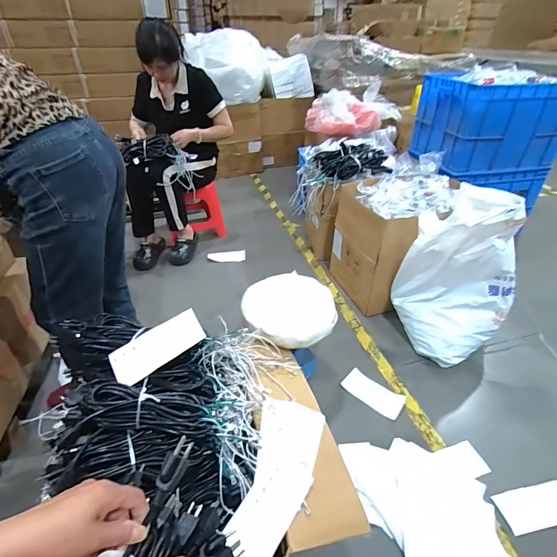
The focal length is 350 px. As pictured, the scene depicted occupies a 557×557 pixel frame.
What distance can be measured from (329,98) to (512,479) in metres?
2.31

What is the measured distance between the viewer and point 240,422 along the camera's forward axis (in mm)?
744

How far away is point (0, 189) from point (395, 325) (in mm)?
1330

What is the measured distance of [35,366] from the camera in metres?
1.26

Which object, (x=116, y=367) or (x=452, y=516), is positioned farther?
(x=452, y=516)

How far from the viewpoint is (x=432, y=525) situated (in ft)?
2.72

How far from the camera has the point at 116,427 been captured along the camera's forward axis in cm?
67.7

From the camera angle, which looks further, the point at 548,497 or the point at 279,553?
the point at 548,497

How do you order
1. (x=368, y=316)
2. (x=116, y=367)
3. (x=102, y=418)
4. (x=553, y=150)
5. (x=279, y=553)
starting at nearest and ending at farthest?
(x=279, y=553) < (x=102, y=418) < (x=116, y=367) < (x=368, y=316) < (x=553, y=150)

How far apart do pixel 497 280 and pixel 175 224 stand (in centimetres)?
140.5

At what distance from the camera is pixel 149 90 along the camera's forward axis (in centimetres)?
173.1

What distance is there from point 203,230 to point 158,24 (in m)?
0.96

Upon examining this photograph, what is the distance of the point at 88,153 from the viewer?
732mm

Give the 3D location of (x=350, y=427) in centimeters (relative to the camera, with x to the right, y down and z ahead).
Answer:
(21.3, 43.9, 103.3)

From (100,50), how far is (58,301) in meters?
1.67

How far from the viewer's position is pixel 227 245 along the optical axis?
1.92 metres

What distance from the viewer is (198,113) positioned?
5.682 ft

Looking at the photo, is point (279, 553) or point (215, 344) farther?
point (215, 344)

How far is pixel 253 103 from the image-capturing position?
2.64m

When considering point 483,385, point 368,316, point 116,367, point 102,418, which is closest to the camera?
point 102,418

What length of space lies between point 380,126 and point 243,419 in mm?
2269

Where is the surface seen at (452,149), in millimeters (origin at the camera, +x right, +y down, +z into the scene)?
(877, -650, 1765)

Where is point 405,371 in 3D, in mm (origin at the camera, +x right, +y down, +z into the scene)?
(442, 322, 1218)
